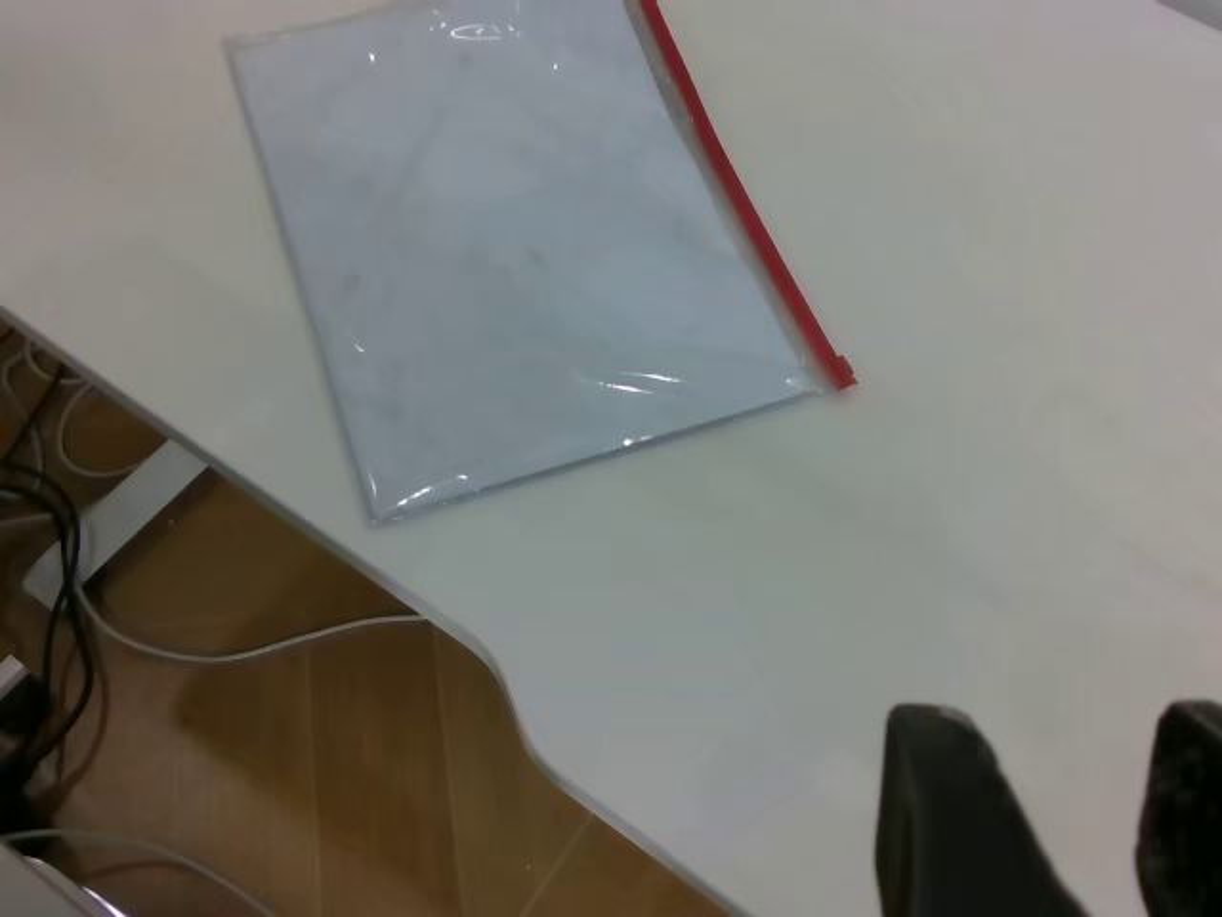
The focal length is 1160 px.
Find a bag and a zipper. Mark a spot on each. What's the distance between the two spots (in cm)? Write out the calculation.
Bag: at (518, 251), depth ≈ 59.3 cm
Zipper: at (745, 213), depth ≈ 61.0 cm
Offset in the image plane ≈ 12.0 cm
Depth offset = 61.0 - 59.3 = 1.7 cm
Total distance = √(offset in the image plane² + depth offset²) = √(12.0² + 1.7²) = 12.1 cm
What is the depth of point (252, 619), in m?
1.433
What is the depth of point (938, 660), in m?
0.497
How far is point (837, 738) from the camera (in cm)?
47.9
